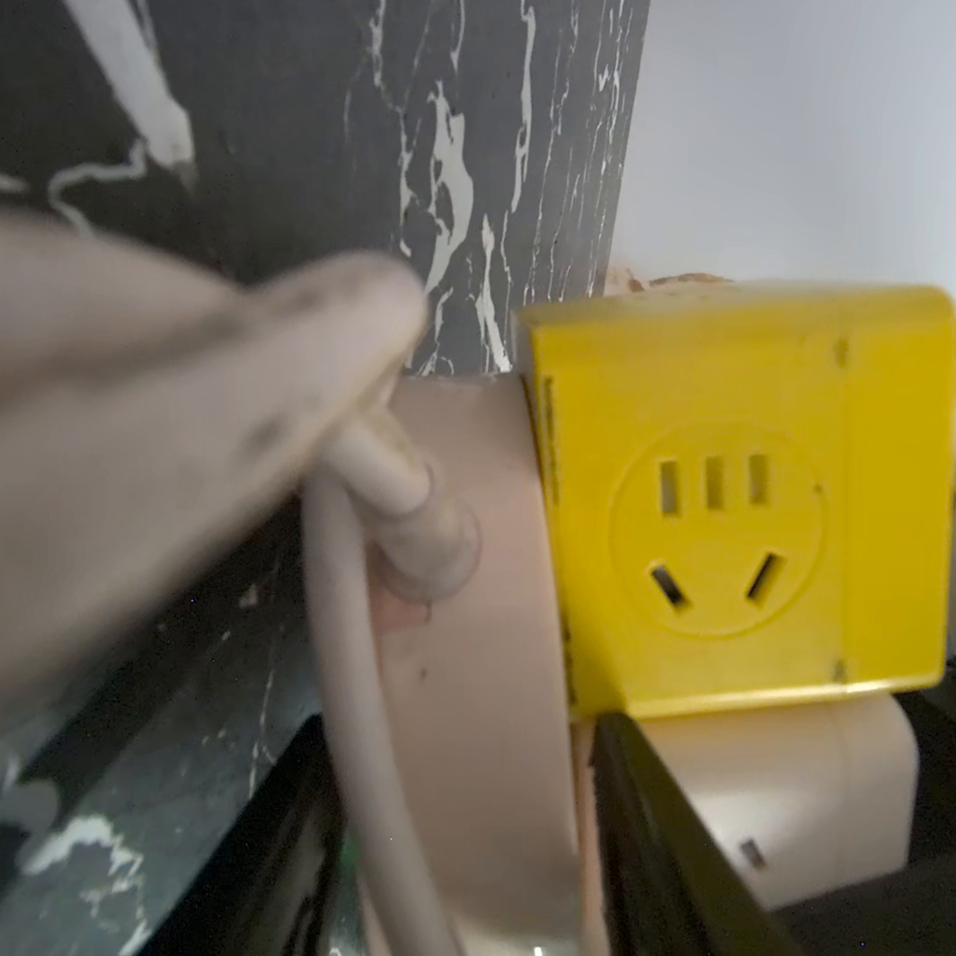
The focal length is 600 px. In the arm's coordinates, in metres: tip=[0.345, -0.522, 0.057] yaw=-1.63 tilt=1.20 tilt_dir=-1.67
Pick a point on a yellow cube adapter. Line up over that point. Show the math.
Yellow cube adapter: pixel (747, 414)
Where the gripper would land: (264, 663)
Gap right in the image ≈ 0.021 m
Gap up in the image ≈ 0.052 m
Image right, in the arm's axes = (cos(yaw), sin(yaw)) = (cos(-1.63), sin(-1.63)) = (-0.059, -0.998)
Image up, in the arm's axes = (-sin(yaw), cos(yaw)) = (0.998, -0.059)
Move = gap right × image right + gap up × image up = 0.021 × (-0.059, -0.998) + 0.052 × (0.998, -0.059) = (0.051, -0.024) m
Goal = tip + move = (0.345, -0.522) + (0.051, -0.024) = (0.396, -0.546) m
Distance to move = √(0.051² + (-0.024)²) = 0.056 m
Lined up already (within 0.02 m)? 0.056 ≥ 0.02, so no
